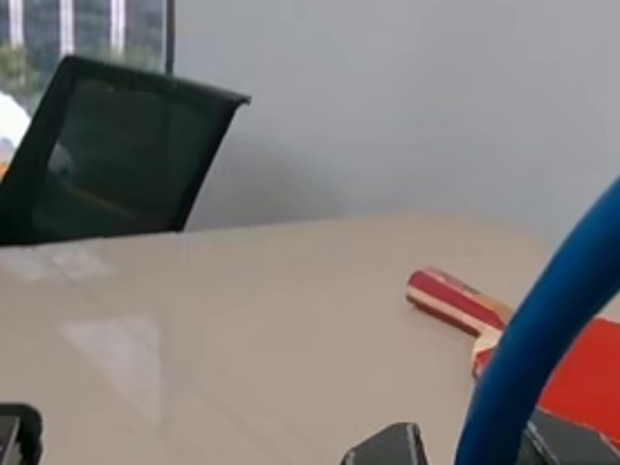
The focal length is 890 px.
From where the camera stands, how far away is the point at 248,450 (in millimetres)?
381

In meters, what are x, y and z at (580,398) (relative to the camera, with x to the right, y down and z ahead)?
(0.136, 0.083, 0.430)

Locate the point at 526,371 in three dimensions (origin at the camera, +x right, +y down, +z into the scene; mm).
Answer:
(17, 11, 68)

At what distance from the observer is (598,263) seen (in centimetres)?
6.2

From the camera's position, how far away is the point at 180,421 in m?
0.403

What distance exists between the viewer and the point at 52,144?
106.5cm

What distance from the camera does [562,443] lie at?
8.0cm

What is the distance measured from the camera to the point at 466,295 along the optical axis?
545 mm

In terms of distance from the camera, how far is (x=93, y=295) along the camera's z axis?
21.62 inches

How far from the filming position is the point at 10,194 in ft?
3.466

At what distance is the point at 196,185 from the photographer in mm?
915
